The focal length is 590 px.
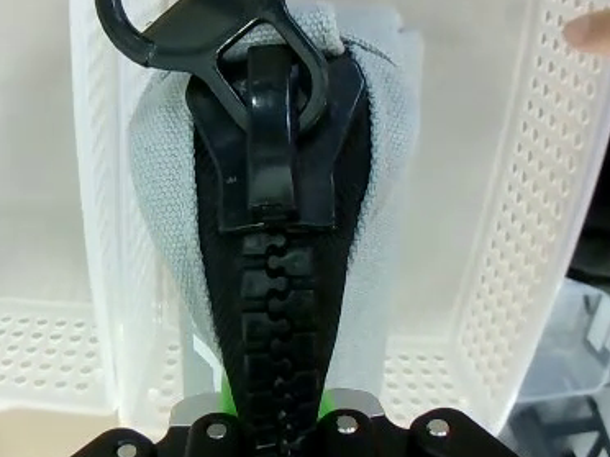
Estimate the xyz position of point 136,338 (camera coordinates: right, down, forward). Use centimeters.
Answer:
(-8.6, 5.8, 29.8)

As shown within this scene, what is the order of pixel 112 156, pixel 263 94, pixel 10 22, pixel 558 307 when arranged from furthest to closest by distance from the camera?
pixel 558 307, pixel 10 22, pixel 112 156, pixel 263 94

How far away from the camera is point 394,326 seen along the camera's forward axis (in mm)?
367

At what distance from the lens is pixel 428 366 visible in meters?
0.359

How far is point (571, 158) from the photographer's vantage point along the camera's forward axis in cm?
26.0

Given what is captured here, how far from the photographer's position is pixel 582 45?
19.1 cm

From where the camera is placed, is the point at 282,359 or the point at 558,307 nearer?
the point at 282,359

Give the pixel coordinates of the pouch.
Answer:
[369, 141]

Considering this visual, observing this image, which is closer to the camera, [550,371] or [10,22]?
[10,22]

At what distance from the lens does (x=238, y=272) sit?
10.3 centimetres

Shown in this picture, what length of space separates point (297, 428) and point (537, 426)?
1735 mm

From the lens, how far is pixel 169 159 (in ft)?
0.347

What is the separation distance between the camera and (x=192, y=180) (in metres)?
0.105

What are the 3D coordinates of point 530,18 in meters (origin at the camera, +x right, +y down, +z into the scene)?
(0.118, -0.106, 0.281)

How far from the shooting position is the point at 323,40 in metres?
0.104

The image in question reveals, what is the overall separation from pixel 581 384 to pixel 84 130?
1693 mm

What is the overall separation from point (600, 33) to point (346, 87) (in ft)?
0.423

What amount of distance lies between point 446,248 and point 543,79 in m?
0.114
